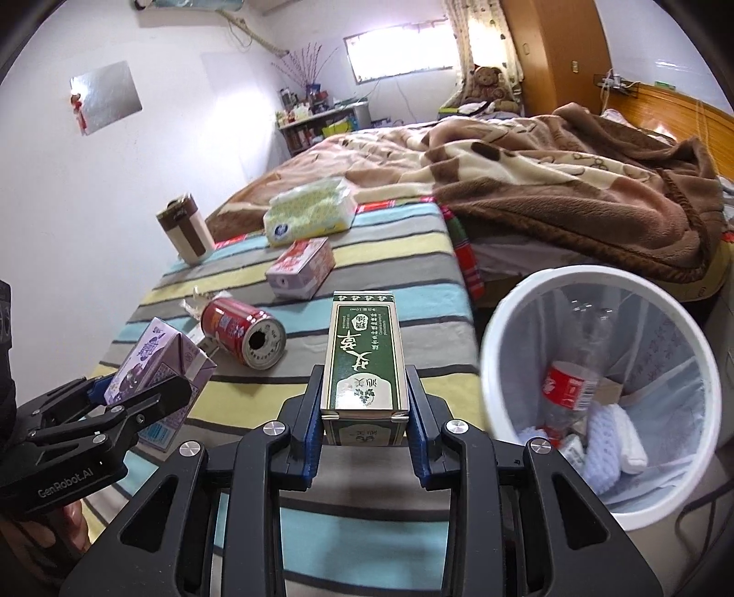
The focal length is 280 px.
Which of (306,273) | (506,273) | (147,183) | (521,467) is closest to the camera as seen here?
(521,467)

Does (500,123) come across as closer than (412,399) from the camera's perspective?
No

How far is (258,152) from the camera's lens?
6.162 feet

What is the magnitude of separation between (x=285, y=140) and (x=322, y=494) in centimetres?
267.8

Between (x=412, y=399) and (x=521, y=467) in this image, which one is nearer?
(x=521, y=467)

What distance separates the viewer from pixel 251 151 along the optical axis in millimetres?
1812

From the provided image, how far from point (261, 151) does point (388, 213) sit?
2024 millimetres

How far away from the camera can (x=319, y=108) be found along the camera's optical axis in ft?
6.672

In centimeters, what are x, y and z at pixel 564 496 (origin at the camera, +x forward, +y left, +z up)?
(4.7, -5.4, -5.1)

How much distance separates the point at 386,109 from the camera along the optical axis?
7.156ft

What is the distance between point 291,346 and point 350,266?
0.403ft

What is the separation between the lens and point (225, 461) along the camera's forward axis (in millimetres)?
66

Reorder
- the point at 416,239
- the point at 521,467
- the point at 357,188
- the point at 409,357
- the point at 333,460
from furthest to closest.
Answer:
the point at 357,188, the point at 416,239, the point at 409,357, the point at 333,460, the point at 521,467

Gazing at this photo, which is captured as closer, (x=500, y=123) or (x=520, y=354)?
(x=520, y=354)

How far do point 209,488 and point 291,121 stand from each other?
2681mm

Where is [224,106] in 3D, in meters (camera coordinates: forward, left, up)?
(1.470, 0.962, 1.407)

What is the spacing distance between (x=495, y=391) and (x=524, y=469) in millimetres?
109

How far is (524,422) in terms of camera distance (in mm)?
225

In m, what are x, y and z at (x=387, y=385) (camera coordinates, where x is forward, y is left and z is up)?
(0.098, -0.010, -0.029)

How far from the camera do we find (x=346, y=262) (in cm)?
33.8

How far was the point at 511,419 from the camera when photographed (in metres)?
0.211

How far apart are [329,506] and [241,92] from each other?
2454 mm

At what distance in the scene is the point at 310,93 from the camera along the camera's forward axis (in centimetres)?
210.7
